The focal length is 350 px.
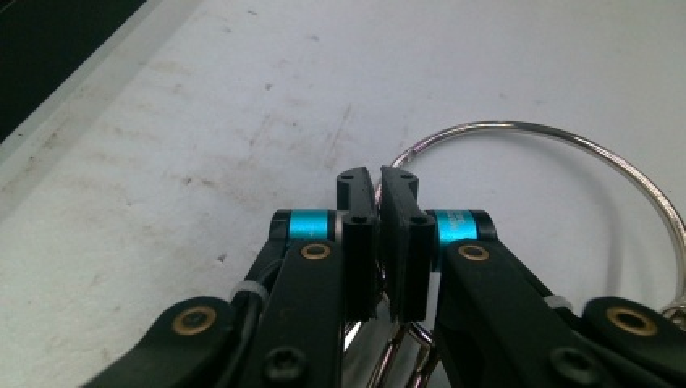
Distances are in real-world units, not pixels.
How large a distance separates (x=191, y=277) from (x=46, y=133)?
8.2 centimetres

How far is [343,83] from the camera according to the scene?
139 millimetres

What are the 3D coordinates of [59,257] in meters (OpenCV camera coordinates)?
(-0.088, 0.020, 0.108)

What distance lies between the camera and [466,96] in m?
0.137

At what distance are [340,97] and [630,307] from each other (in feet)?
0.355

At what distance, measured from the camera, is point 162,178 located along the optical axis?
0.120 meters

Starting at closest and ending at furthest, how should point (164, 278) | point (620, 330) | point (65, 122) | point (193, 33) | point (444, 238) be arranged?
point (620, 330), point (444, 238), point (164, 278), point (65, 122), point (193, 33)

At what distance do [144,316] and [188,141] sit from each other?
6.0 cm

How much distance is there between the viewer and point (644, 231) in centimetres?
11.2

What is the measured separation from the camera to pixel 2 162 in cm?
12.2

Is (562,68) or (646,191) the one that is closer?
(646,191)

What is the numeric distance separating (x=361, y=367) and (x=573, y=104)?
0.409 feet

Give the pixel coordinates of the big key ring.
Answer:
(567, 162)

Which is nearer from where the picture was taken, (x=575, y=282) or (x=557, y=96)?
(x=575, y=282)

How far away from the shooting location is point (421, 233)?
0.074 meters

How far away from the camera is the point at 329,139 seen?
127 millimetres

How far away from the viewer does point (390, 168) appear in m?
0.099

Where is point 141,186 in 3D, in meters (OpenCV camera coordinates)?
(-0.068, -0.002, 0.118)
